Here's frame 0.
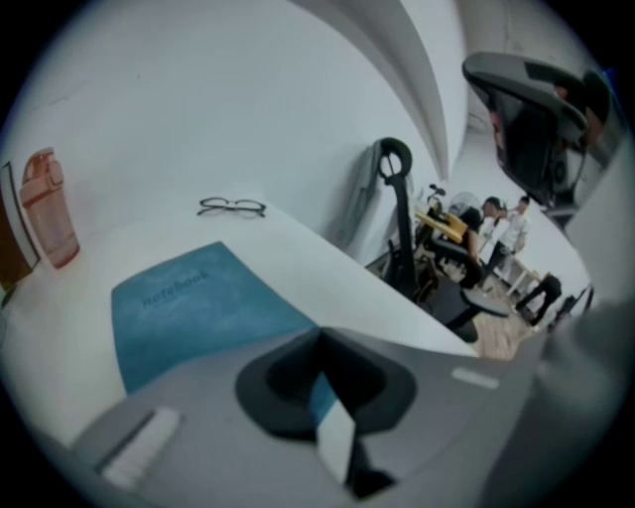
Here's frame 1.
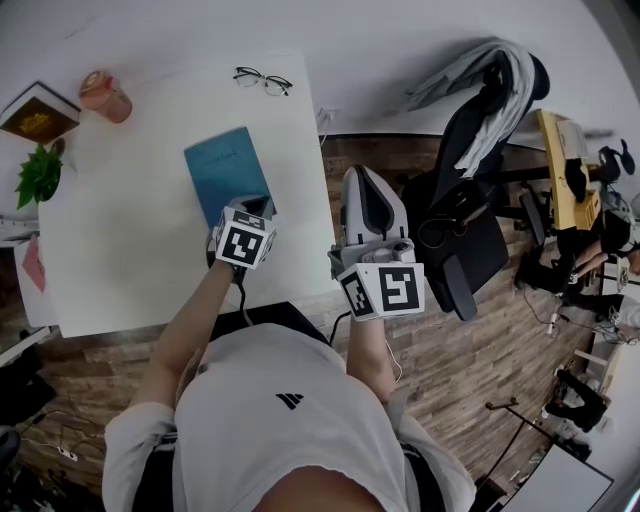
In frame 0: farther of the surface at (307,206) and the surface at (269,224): surface at (307,206)
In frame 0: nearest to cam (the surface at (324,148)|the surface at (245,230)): surface at (245,230)
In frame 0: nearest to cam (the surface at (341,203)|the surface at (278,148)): surface at (278,148)
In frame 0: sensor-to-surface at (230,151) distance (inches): 10.4
